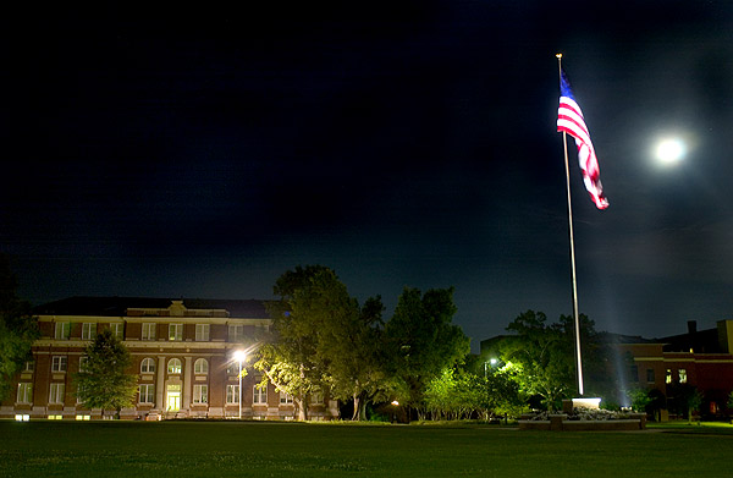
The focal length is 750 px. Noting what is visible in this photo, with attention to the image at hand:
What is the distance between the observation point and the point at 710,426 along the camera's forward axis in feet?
171

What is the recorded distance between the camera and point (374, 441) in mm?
26000

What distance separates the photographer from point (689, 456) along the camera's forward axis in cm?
1867

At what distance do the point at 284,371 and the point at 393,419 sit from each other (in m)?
10.5

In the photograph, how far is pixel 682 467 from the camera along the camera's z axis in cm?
1570

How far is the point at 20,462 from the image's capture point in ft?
56.5

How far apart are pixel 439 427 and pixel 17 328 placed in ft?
125

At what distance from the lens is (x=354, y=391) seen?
57844 millimetres

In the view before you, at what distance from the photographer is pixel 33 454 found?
65.5 ft

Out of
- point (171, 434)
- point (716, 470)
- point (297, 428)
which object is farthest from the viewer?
point (297, 428)

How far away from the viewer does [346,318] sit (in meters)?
57.6

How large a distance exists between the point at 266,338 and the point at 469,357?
1864cm

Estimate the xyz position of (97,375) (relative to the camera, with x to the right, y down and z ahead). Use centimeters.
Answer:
(-2856, 1451, 7981)

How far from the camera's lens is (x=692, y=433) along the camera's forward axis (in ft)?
112

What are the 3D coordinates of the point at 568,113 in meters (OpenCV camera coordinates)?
(9.48, -5.90, 35.28)

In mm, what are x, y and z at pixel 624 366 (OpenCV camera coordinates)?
(23812, 11709, 69375)

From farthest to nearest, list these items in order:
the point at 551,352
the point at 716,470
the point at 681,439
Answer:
1. the point at 551,352
2. the point at 681,439
3. the point at 716,470

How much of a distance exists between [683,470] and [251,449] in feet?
39.7

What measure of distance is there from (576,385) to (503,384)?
6.56 meters

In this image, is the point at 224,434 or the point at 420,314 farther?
the point at 420,314

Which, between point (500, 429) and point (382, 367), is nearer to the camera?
point (500, 429)

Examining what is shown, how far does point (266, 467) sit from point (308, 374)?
48100mm
